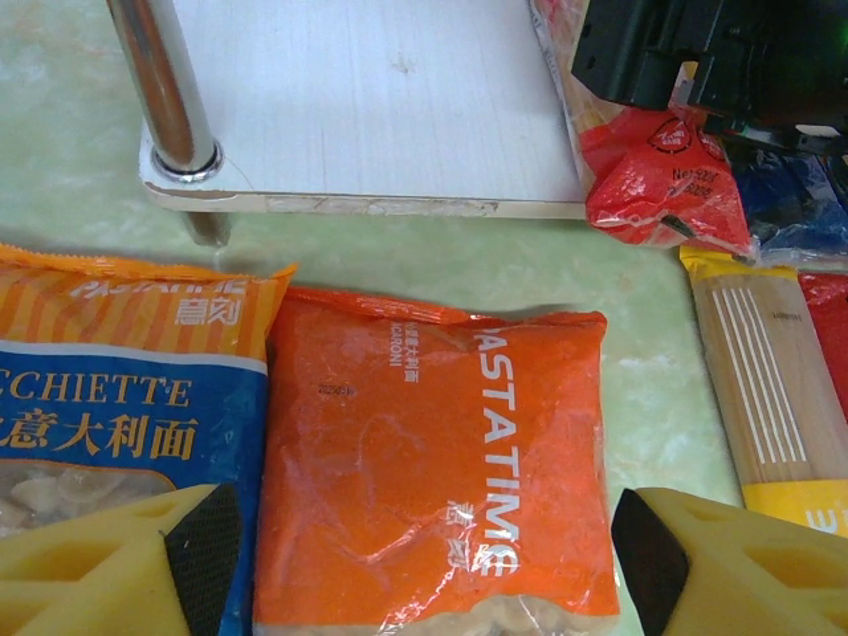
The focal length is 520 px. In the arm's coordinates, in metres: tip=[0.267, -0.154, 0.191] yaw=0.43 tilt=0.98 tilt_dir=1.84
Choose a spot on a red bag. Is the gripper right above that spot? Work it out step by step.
Red bag: pixel (663, 172)
Where the gripper would land: (357, 527)
Offset right in the picture: about 0.127 m
Offset up in the picture: about 0.155 m
Picture right, in the arm's axes = (cos(yaw), sin(yaw)) = (cos(0.43), sin(0.43)) = (0.909, 0.417)
Picture up, in the arm's axes = (-sin(yaw), cos(yaw)) = (-0.417, 0.909)
Move = offset right * picture right + offset up * picture up = 0.127 * (0.909, 0.417) + 0.155 * (-0.417, 0.909) = (0.051, 0.194) m
Goal = tip + move = (0.267, -0.154) + (0.051, 0.194) = (0.318, 0.040) m
Distance to move = sqrt(0.051^2 + 0.194^2) = 0.201 m
Lined up (within 0.02 m)? 0.201 >= 0.02, so no
